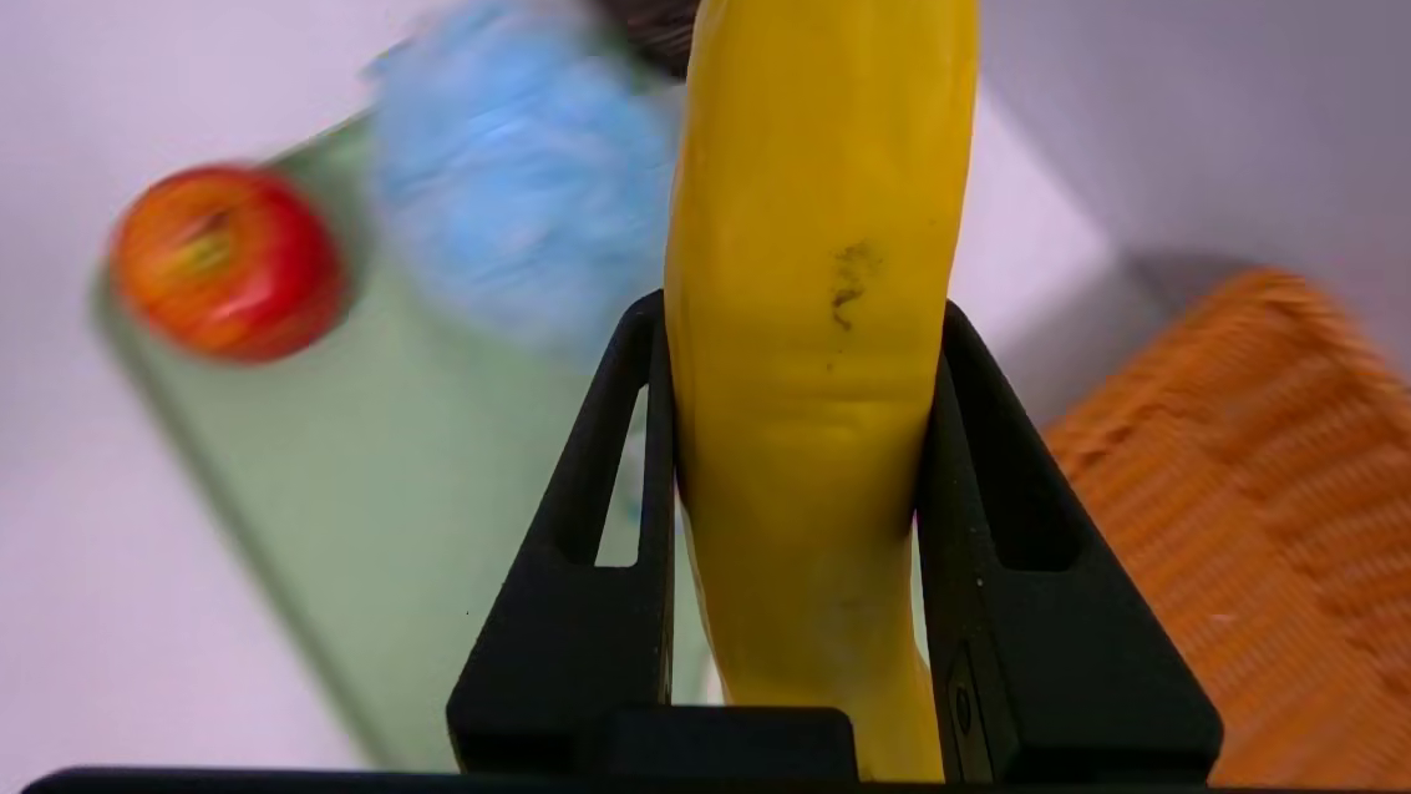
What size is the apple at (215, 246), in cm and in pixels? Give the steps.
Physical size ≈ 7.8 cm
Opposite edges: (174, 175), (280, 358)
Apparent size = √((280 - 174)² + (358 - 175)²) = 211 px
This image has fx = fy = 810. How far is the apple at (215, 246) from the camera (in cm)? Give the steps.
Distance from the camera = focal length × physical size / apparent size = 810 × 7.8 / 211 = 29.9 cm
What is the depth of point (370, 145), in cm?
38.4
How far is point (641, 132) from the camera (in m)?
0.299
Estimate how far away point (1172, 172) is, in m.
0.368
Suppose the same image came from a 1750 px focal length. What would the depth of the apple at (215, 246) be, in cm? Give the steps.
Distance from the camera = focal length × physical size / apparent size = 1750 × 7.8 / 211 = 64.7 cm
